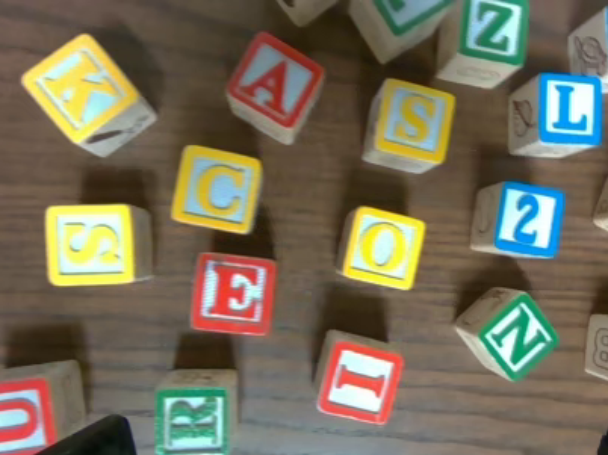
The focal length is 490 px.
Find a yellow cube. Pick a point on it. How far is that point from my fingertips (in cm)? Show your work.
Where the fingertips would meet: pixel (358, 446), depth ≈ 9.5 cm
Yellow cube: pixel (220, 176), depth ≈ 18.9 cm
Forward = object depth - fingertip depth = 18.9 - 9.5 = 9.4 cm
Right of the fingertips ≈ -5.5 cm
Down from the fingertips ≈ -7.1 cm
Total distance = sqrt(forward^2 + right^2 + down^2) = sqrt(9.4^2 + (-5.5)^2 + (-7.1)^2) = 13.0 cm
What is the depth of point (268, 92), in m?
0.191
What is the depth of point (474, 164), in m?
0.238
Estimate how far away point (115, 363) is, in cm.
21.4
